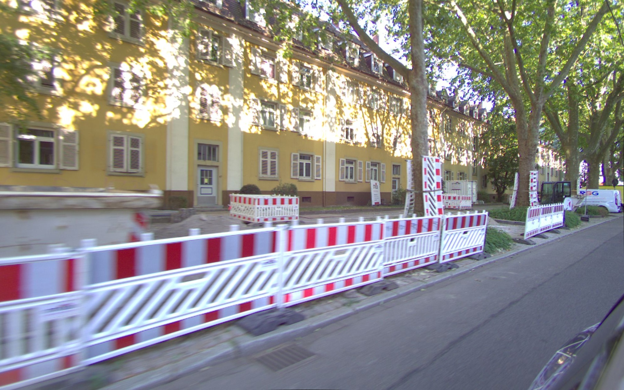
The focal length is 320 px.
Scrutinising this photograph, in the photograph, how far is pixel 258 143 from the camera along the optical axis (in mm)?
19229

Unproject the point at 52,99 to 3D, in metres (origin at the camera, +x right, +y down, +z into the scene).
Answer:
(-10.25, -3.55, 12.94)

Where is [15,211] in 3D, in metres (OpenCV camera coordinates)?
(-2.49, 0.16, 2.75)

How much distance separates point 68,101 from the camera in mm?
13283

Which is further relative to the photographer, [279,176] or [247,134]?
[279,176]

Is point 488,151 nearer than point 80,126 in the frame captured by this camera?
No

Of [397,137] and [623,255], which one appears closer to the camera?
[623,255]

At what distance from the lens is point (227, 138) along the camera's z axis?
700 inches

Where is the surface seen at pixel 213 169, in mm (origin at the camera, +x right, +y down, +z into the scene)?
(-5155, -1162, 17521)

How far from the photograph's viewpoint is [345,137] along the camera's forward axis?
944 inches

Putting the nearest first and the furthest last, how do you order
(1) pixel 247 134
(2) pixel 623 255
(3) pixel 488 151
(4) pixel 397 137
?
(2) pixel 623 255 < (1) pixel 247 134 < (4) pixel 397 137 < (3) pixel 488 151

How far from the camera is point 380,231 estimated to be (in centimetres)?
514

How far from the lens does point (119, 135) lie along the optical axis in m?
14.4

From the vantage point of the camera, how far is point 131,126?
14815 mm

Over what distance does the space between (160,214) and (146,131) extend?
4745 millimetres

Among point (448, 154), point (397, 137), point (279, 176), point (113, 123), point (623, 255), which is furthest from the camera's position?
point (448, 154)

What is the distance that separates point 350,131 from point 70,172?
65.3 ft

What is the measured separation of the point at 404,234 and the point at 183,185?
1315 cm

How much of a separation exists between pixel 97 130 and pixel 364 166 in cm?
1786

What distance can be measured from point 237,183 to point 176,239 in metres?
13.5

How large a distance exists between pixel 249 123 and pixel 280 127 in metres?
2.17

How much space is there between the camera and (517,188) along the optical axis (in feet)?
56.2

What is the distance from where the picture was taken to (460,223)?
6894mm
